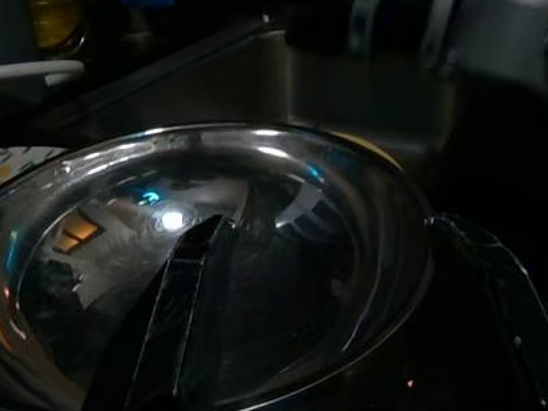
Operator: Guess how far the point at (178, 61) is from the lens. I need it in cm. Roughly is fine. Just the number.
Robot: 68
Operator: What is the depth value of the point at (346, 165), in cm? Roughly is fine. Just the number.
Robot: 24
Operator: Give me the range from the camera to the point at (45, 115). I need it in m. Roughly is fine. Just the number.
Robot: 0.51
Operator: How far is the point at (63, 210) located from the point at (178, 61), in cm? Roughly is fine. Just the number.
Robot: 49
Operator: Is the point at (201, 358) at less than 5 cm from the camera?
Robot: no
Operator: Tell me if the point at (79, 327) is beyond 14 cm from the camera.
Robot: yes
